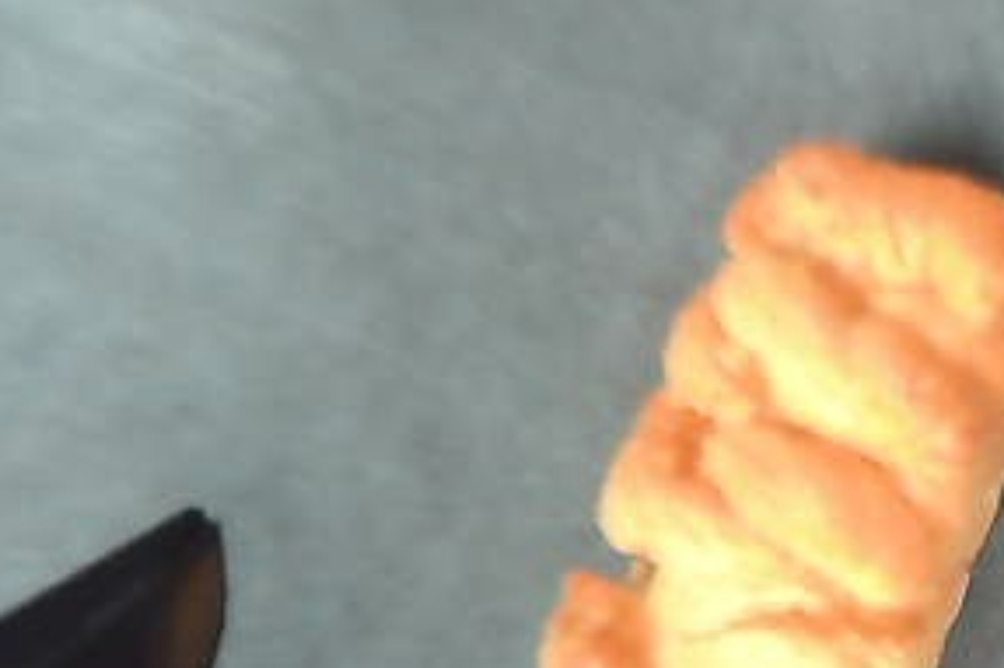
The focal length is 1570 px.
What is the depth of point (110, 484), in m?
0.326
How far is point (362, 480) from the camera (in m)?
0.305
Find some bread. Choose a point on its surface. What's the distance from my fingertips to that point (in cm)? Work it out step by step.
Where the fingertips would meet: at (733, 555), depth ≈ 12.3 cm
Bread: at (799, 498), depth ≈ 23.1 cm
Ahead = object depth − fingertip depth = 23.1 − 12.3 = 10.8 cm
Right of the fingertips ≈ 1.1 cm
Down from the fingertips ≈ 1.7 cm
Distance = √(ahead² + right² + down²) = √(10.8² + 1.1² + 1.7²) = 11.0 cm
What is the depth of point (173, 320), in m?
0.332
